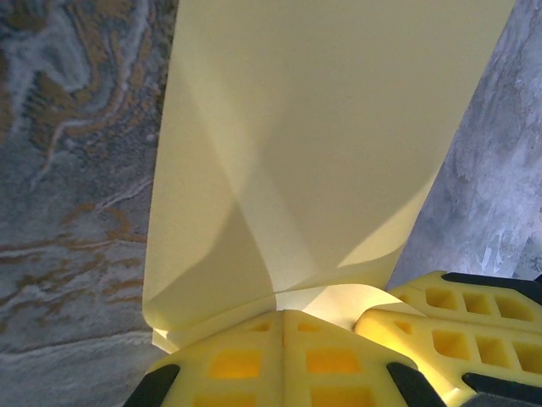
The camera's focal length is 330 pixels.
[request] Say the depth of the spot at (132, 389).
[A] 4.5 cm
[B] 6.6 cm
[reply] [B]
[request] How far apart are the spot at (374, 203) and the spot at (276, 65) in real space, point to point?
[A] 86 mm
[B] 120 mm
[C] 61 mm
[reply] [C]
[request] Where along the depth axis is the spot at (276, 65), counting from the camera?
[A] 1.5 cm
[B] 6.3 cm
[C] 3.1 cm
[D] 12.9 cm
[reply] [B]
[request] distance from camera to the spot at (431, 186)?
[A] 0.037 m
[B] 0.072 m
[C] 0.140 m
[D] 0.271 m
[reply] [C]
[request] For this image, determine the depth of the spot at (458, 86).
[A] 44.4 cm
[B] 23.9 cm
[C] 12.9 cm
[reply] [C]
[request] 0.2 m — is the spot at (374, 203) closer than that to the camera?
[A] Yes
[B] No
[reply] [A]
